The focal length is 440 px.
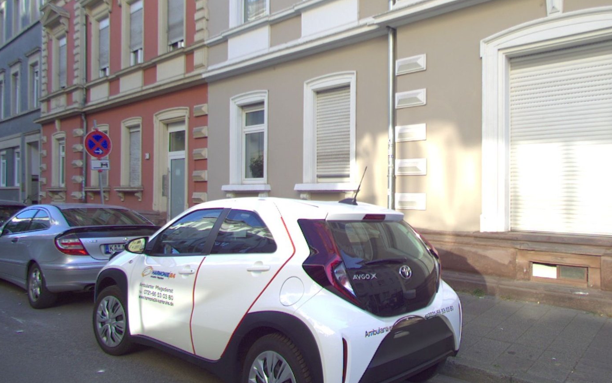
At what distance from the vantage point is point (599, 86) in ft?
17.3

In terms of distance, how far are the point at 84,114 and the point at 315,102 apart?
35.6 ft

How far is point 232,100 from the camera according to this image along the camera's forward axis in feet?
34.2

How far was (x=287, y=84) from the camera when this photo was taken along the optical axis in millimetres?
9149

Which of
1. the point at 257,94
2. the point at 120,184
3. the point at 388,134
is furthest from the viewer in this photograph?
the point at 120,184

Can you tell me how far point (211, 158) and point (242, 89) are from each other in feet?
6.20

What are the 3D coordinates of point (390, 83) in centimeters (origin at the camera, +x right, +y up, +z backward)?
(143, 177, -730)

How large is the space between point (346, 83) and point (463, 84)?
2466 millimetres

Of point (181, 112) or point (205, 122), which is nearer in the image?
point (205, 122)

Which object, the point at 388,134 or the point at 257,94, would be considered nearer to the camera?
the point at 388,134

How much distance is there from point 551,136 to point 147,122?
35.9 feet

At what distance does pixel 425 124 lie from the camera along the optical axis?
6.69 meters

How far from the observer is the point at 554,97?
563cm

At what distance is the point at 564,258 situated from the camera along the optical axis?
206 inches

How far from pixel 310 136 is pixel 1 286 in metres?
5.86

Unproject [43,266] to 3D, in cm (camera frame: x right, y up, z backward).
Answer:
(-341, -94, -614)

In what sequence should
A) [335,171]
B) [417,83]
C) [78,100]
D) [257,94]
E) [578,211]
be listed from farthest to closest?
[78,100]
[257,94]
[335,171]
[417,83]
[578,211]

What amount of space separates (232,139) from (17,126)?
16.1 metres

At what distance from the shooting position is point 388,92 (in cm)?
744

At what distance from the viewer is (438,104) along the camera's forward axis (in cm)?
654

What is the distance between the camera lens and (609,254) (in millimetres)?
4869

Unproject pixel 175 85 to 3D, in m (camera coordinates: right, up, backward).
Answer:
(-3.33, 2.66, -11.71)

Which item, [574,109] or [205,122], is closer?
[574,109]
